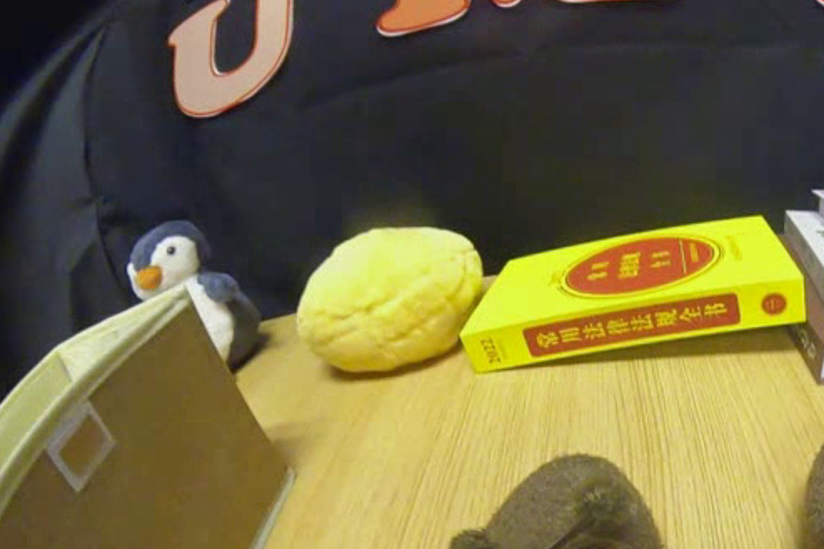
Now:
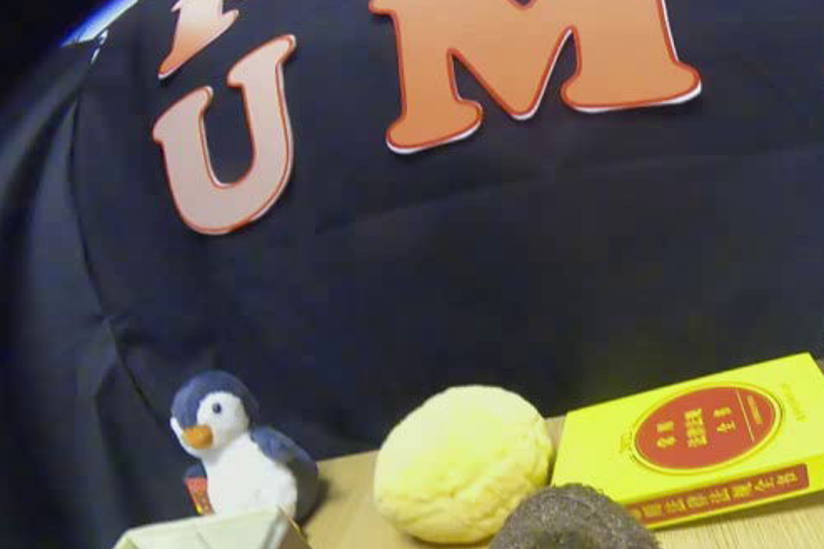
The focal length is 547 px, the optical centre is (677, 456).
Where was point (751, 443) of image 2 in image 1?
[682, 275]
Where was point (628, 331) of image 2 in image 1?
[584, 201]
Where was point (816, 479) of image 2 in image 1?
[748, 315]
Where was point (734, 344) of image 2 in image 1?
[687, 209]
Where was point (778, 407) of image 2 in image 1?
[717, 251]
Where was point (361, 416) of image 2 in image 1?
hidden
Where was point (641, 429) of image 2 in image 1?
[575, 268]
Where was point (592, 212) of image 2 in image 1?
[563, 85]
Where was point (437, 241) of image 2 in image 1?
[410, 109]
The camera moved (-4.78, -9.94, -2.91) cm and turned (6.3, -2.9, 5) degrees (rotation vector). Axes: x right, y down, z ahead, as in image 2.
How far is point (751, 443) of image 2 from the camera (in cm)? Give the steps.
Same point in image 1: (682, 275)
Lens distortion: too large to triangulate
Estimated depth ≈ 44.1 cm
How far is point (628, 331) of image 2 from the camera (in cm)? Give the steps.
Same point in image 1: (584, 201)
Lens distortion: too large to triangulate
Estimated depth ≈ 65.9 cm
